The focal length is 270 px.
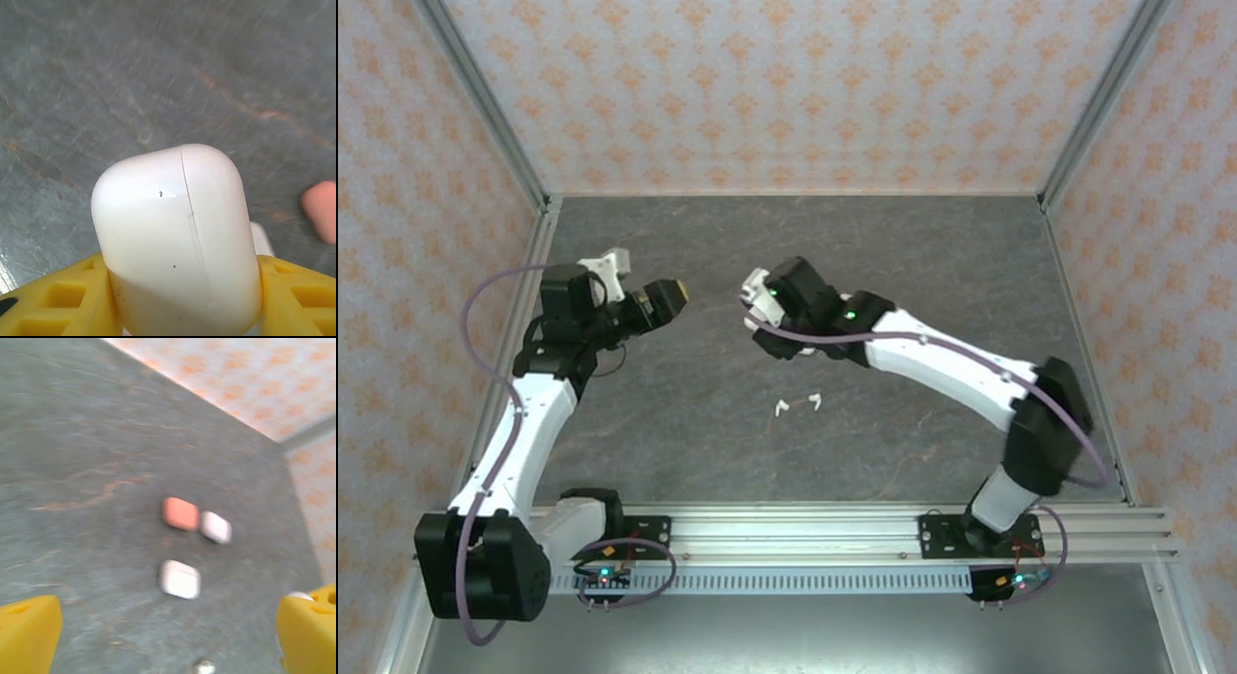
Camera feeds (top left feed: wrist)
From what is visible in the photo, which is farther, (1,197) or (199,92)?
(199,92)

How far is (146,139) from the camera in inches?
11.09

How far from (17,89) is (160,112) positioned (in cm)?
14.4

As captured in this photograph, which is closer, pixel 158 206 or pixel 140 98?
pixel 158 206

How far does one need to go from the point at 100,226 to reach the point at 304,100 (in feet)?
1.004

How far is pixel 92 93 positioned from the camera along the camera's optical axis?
28.9cm

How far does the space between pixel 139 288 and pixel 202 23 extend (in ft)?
1.061

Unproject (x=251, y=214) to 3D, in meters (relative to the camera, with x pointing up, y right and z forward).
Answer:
(-0.047, 0.085, 0.271)

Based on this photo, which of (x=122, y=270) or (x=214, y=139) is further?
(x=214, y=139)

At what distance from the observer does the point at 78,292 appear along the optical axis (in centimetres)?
7.3

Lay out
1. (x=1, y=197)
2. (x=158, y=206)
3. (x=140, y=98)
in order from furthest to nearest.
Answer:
(x=140, y=98)
(x=1, y=197)
(x=158, y=206)

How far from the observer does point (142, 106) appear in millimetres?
290

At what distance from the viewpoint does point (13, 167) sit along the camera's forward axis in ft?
0.872

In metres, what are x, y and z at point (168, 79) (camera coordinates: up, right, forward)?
(0.097, 0.001, 0.299)

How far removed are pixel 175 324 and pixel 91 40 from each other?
11.93 inches

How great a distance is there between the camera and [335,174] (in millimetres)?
288

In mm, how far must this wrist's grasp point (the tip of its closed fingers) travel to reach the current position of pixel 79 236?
186

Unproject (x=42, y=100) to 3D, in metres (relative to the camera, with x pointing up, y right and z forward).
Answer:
(0.068, -0.125, 0.283)

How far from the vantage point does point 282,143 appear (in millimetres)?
292

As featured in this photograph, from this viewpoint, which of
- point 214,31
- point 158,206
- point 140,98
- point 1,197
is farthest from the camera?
point 214,31

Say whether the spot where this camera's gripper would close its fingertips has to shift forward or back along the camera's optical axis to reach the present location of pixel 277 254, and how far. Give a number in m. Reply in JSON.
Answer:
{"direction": "forward", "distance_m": 0.170}

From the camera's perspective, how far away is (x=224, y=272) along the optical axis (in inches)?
2.89

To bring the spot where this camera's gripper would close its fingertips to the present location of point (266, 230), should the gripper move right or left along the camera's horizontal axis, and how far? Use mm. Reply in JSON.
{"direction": "right", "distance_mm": 91}

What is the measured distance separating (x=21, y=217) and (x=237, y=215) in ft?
0.778

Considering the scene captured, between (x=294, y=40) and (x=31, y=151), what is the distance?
326 millimetres

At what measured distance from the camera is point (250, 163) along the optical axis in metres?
0.284

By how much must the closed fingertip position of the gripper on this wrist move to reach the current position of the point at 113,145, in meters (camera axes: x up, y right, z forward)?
(0.057, -0.062, 0.185)
